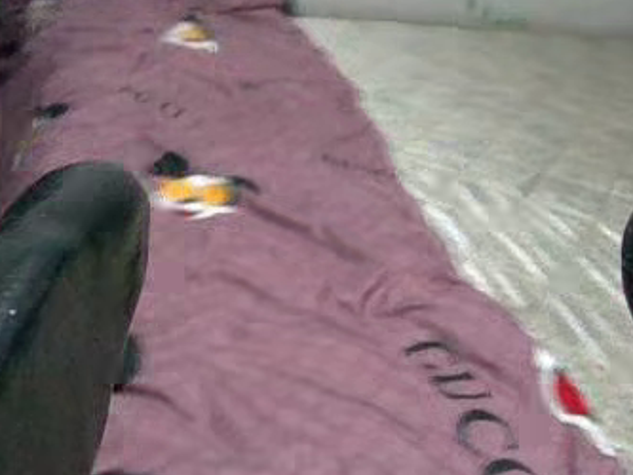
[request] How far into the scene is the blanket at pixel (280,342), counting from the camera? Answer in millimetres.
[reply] 657 millimetres.
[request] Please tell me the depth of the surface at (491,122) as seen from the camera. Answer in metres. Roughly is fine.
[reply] 1.19 metres.
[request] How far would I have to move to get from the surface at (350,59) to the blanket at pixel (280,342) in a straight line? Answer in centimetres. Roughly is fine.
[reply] 80 centimetres.
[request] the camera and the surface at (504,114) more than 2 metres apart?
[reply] No.
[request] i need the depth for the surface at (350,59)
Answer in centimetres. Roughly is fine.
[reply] 135 centimetres.
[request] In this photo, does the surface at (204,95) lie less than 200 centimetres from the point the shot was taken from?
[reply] Yes.
